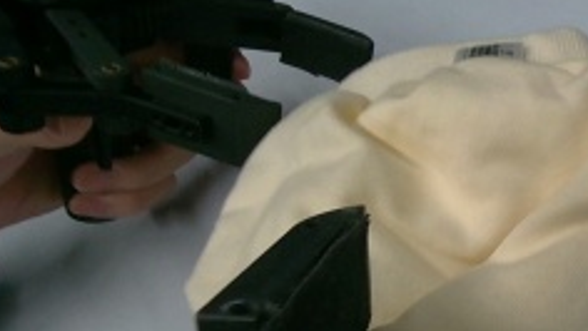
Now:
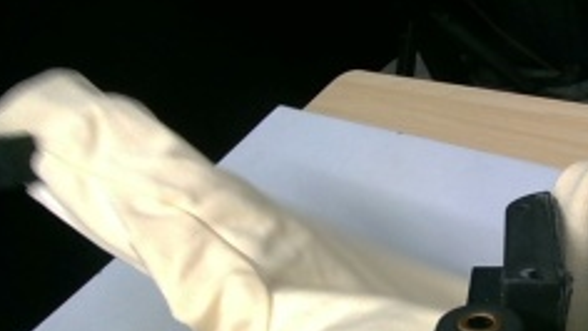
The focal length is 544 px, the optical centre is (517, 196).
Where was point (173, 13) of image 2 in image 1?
out of view
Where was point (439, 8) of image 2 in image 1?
out of view
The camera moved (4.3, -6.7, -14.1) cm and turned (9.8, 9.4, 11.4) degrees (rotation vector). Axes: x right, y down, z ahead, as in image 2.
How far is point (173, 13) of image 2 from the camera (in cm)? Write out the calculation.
Match in image 1: out of view, so can't triangulate
Estimated depth ≈ 96.5 cm
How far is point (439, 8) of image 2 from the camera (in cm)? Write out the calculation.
Match in image 1: out of view, so can't triangulate
Estimated depth ≈ 146.2 cm
